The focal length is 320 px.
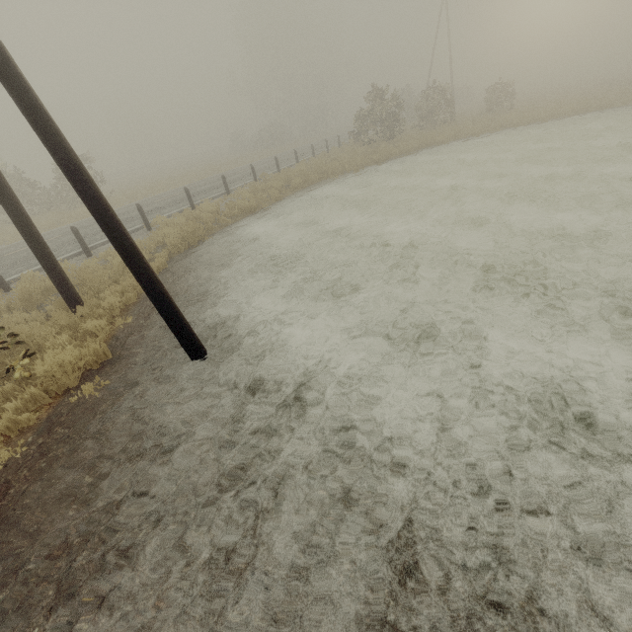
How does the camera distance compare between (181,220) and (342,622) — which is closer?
(342,622)

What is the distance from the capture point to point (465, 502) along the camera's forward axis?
9.09 feet

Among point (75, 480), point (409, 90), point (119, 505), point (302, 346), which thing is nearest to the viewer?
point (119, 505)

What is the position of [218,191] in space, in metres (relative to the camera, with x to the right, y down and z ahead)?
(-5.39, -6.92, 17.50)

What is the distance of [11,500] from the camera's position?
345 centimetres

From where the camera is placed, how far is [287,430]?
371 centimetres

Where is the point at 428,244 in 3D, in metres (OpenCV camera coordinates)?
(2.72, -1.74, 7.68)

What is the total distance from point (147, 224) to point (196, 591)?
1309 cm

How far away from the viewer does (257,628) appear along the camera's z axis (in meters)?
2.27

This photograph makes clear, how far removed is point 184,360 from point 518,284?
588 cm

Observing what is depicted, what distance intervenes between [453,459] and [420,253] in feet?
17.0

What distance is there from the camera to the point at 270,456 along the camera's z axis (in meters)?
3.44

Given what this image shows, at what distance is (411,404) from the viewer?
3.75 m

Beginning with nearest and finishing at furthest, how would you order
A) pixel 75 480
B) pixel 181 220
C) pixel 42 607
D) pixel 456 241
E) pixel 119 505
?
pixel 42 607 → pixel 119 505 → pixel 75 480 → pixel 456 241 → pixel 181 220

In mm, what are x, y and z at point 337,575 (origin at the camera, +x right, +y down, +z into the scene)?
(166, 2027, 2471)

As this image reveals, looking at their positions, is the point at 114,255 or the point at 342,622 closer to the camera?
the point at 342,622

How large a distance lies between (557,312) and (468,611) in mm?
4208

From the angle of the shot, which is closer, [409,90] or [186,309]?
[186,309]

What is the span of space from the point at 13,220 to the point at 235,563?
267 inches

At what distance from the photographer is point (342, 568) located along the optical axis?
2.50 metres

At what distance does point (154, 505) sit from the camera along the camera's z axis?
3.17 metres

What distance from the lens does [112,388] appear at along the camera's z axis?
482 centimetres

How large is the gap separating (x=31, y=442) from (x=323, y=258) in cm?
629
